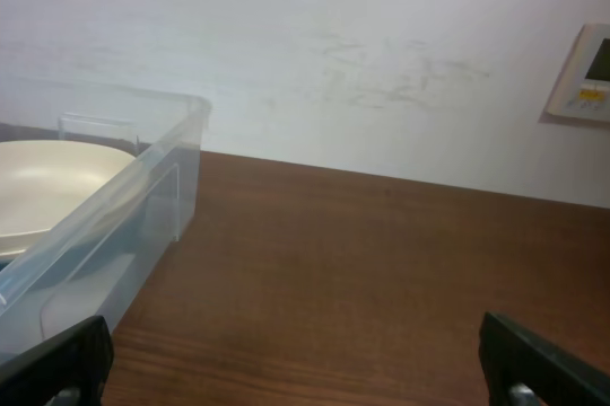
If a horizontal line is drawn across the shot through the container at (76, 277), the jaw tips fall below it.
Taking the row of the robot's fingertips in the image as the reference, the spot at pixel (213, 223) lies above it.
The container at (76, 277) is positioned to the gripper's left.
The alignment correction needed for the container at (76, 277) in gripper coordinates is 12.2 centimetres left and 5.6 centimetres down.
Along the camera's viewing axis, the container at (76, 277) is 21.0 centimetres out.
